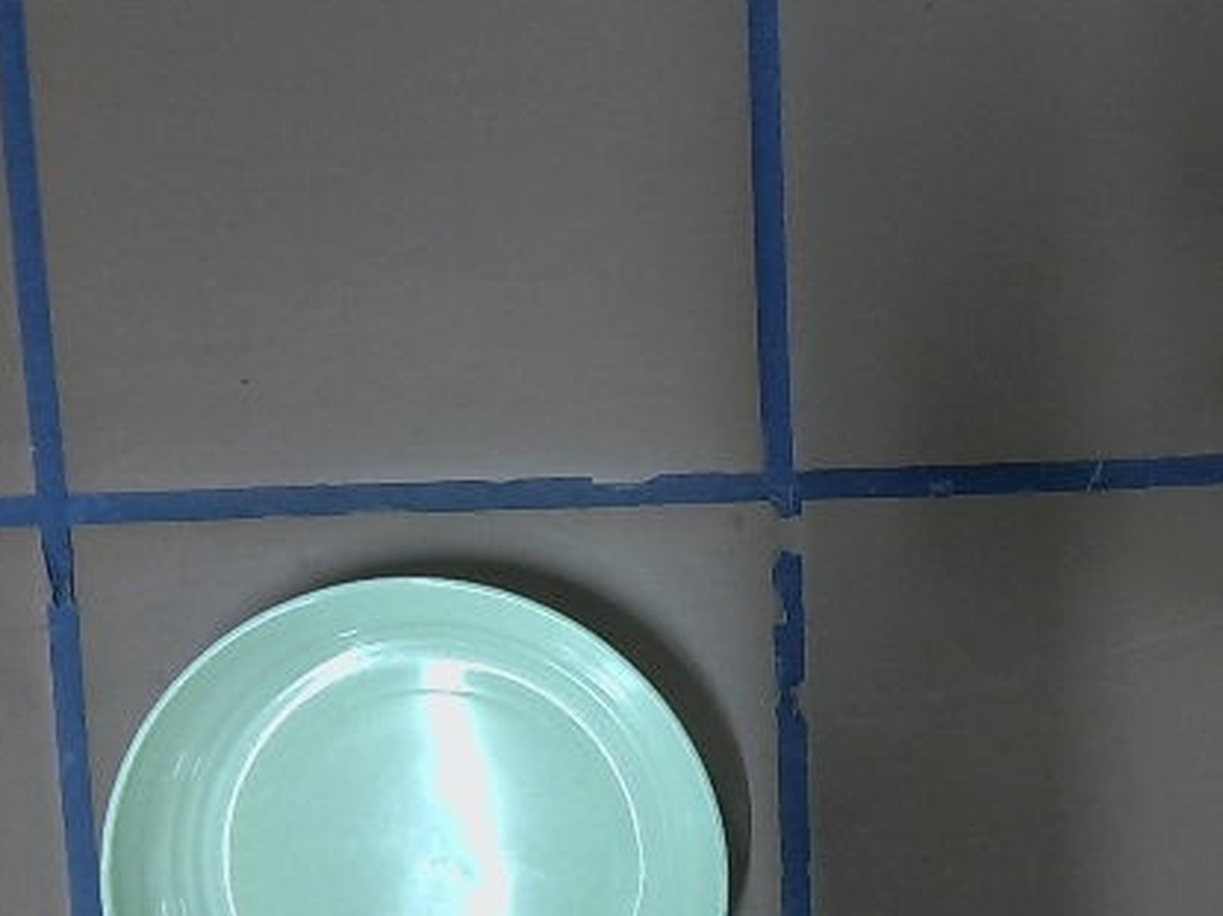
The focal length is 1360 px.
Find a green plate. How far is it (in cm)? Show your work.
Pixel: (416, 870)
Endpoints: (101, 864), (728, 884)
Size in the image = sqrt((728 - 101)^2 + (884 - 864)^2) = 627 px
True size: about 20.8 cm
Distance = focal length * true size / size in the image = 1360 * 20.8 / 627 = 45.1 cm
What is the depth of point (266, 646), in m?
0.452
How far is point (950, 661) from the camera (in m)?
0.468
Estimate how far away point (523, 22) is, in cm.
44.3
